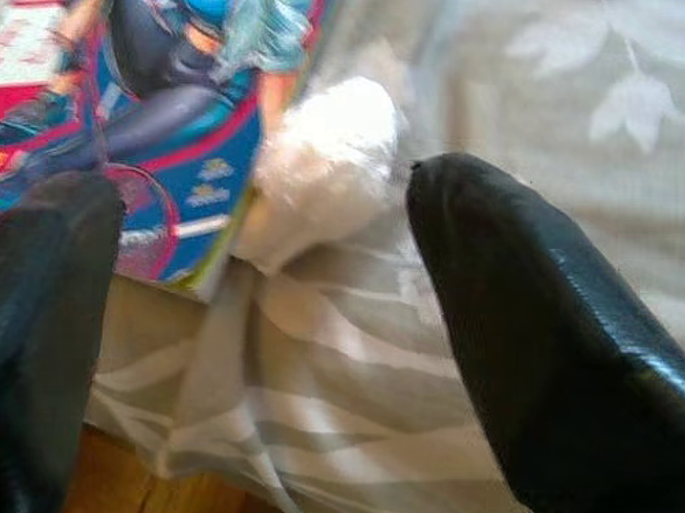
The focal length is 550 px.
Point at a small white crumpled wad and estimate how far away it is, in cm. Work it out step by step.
Position in the image: (325, 166)
Edges: (236, 249), (399, 108)
Span in the image = √((399 − 236)² + (249 − 108)²) = 216 px
Actual span ≈ 7.2 cm
Distance from the camera = focal length × actual span / span in the image = 550 × 7.2 / 216 = 18.3 cm
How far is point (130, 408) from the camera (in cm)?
21.5
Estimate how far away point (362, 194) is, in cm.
17.4
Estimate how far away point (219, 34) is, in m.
0.222
